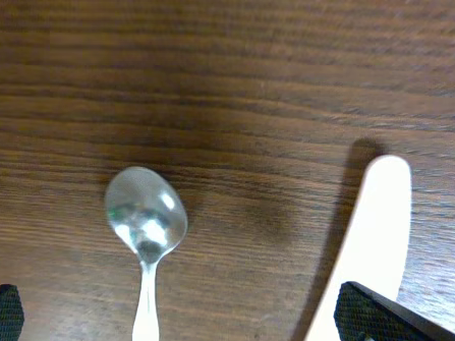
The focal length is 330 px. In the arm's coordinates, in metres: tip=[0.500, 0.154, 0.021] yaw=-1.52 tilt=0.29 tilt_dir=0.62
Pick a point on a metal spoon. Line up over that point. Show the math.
Metal spoon: pixel (147, 215)
Spot straight below the gripper: (189, 262)
Error right in the picture ~ -0.013 m
Error up in the picture ~ 0.020 m
Picture right, in the arm's axes = (cos(yaw), sin(yaw)) = (cos(-1.52), sin(-1.52)) = (0.051, -0.999)
Picture up, in the arm's axes = (-sin(yaw), cos(yaw)) = (0.999, 0.051)
Move = error right * picture right + error up * picture up = -0.013 * (0.051, -0.999) + 0.020 * (0.999, 0.051) = (0.019, 0.014) m
Target = tip + move = (0.500, 0.154) + (0.019, 0.014) = (0.519, 0.168) m
Distance to move = sqrt(0.019**2 + 0.014**2) = 0.024 m
Lined up already (within 0.02 m)? 0.024 >= 0.02, so no
